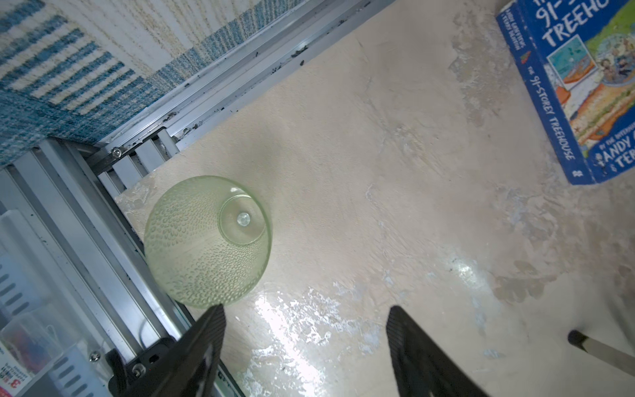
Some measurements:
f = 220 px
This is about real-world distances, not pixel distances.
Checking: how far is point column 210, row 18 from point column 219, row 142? Around 11.6 centimeters.
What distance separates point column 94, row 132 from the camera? About 25.8 centimeters.
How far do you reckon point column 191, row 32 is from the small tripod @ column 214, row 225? This image doesn't seem to have a small tripod in it.
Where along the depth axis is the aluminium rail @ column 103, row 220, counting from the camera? I'd estimate 22.9 centimeters.
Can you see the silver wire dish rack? no
